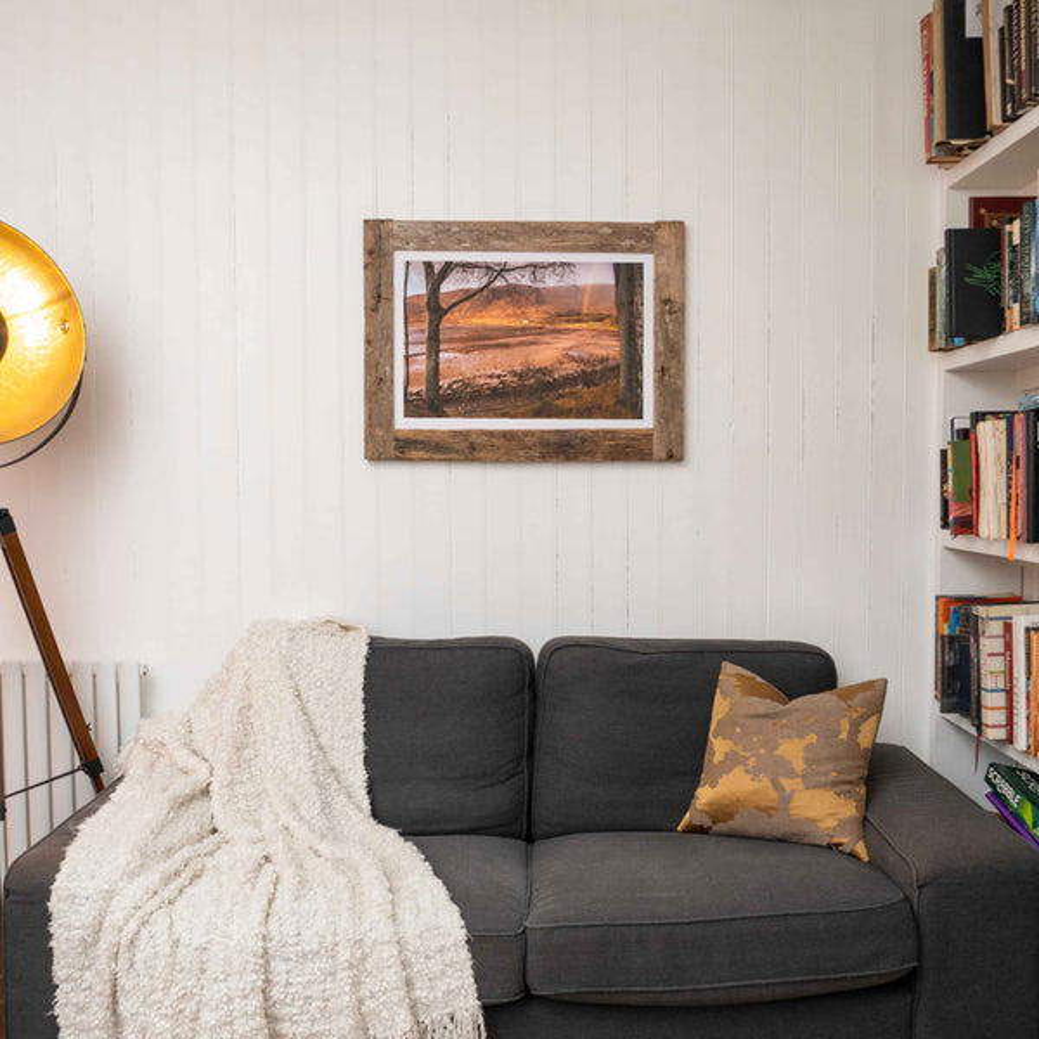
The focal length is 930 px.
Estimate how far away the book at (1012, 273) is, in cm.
225.4
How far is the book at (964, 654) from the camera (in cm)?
253.7
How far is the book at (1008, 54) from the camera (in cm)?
223.3
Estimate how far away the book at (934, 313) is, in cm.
259.0
